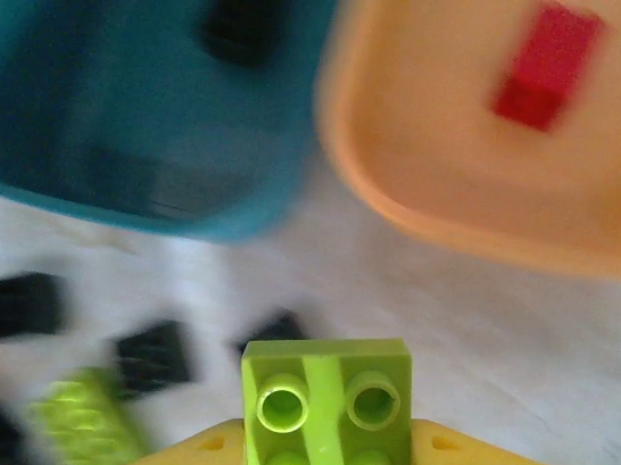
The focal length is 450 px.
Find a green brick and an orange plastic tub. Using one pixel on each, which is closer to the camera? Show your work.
Green brick: at (325, 403), depth ≈ 8.1 cm
Orange plastic tub: at (581, 198), depth ≈ 20.7 cm
Compare the depths: 8.1 < 20.7
Closer: green brick
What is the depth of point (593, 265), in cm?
14.3
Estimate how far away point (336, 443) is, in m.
0.082
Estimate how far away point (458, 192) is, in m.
0.216
